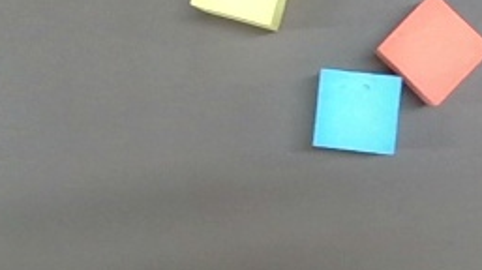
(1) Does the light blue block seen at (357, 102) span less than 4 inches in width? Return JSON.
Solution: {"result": true}
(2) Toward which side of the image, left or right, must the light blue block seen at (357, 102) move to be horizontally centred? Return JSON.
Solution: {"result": "left"}
